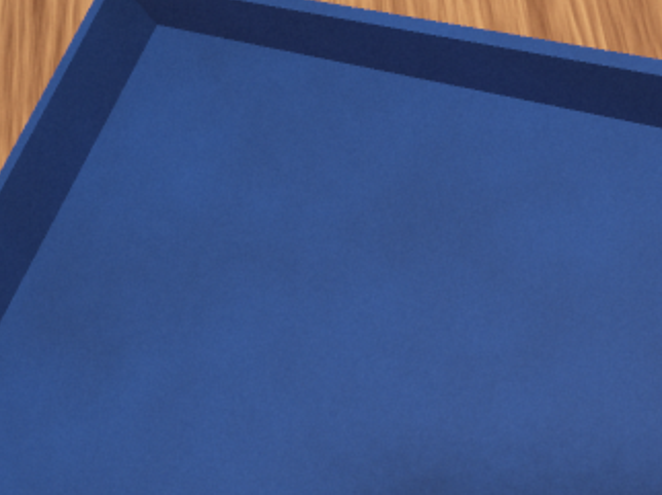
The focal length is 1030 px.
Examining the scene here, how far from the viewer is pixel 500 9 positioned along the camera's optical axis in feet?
1.016

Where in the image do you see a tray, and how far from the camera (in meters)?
[383,403], 0.271 meters

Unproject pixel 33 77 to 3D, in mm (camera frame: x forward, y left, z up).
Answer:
(373, 109, 63)

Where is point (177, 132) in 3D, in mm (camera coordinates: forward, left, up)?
(333, 50, 38)

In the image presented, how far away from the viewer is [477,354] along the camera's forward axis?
267 millimetres

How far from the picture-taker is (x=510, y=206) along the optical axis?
280 mm

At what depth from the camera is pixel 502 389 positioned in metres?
0.261

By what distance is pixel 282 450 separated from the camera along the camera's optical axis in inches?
10.87

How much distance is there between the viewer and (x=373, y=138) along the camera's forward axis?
0.304 meters

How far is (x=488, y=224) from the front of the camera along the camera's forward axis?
0.280 metres

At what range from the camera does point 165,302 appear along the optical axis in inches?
12.15
